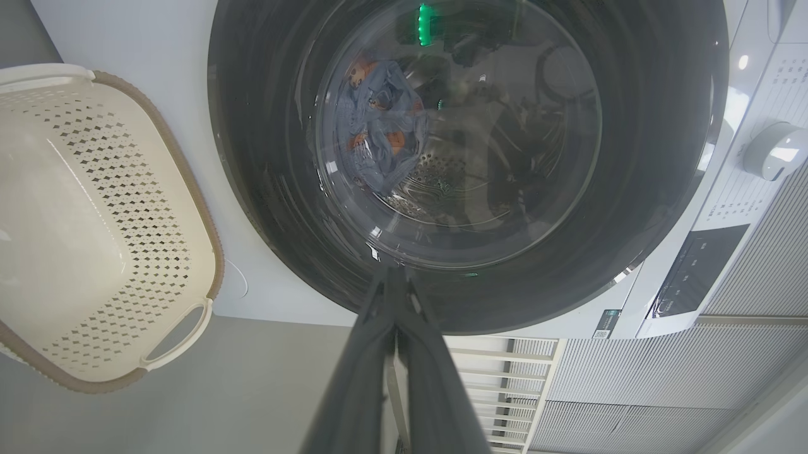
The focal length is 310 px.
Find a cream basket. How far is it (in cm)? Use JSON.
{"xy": [110, 250], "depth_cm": 39.9}
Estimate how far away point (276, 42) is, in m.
0.25
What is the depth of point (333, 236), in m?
0.37
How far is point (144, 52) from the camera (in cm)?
30.5
